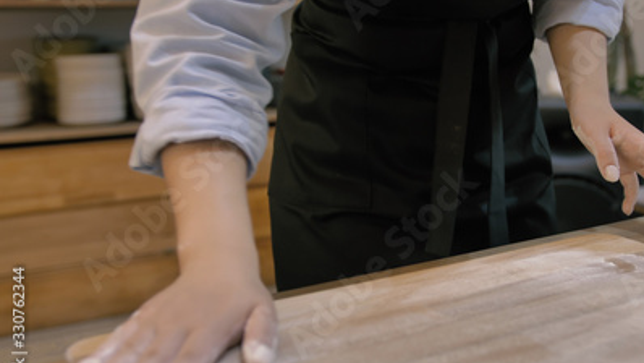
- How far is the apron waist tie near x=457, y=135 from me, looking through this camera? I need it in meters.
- 1.227 meters
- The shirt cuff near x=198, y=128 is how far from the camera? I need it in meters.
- 0.988 meters
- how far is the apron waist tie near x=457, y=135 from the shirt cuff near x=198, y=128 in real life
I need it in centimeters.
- 35.6 centimeters
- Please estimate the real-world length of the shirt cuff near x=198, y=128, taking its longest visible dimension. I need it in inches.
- 5.1 inches
